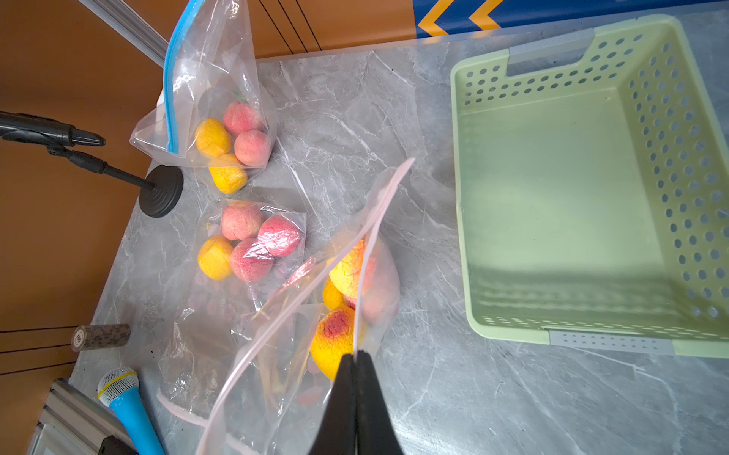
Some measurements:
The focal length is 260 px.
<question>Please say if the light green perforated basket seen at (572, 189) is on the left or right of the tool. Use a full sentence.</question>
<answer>To grasp the light green perforated basket seen at (572, 189), the jaws have to slide right.</answer>
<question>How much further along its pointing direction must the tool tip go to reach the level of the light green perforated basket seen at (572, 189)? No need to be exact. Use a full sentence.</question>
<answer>The gripper's remaining advance to be level with the light green perforated basket seen at (572, 189) is 23 cm.</answer>
